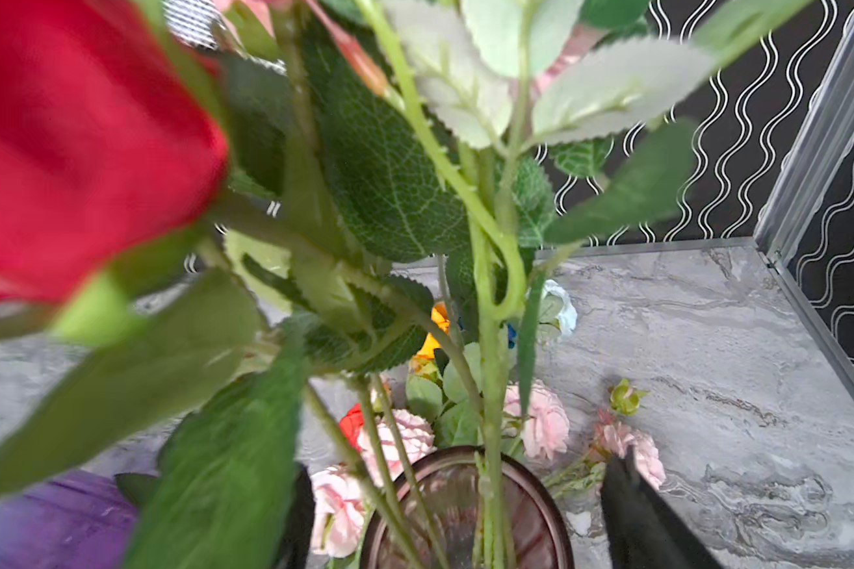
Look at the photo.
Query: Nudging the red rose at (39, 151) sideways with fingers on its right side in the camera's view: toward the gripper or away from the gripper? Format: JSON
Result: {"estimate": "away from the gripper"}
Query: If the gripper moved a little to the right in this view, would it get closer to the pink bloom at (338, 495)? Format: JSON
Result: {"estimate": "no"}
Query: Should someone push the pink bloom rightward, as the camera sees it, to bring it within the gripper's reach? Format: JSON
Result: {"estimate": "yes"}
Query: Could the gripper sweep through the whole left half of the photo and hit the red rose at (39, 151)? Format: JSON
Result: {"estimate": "yes"}
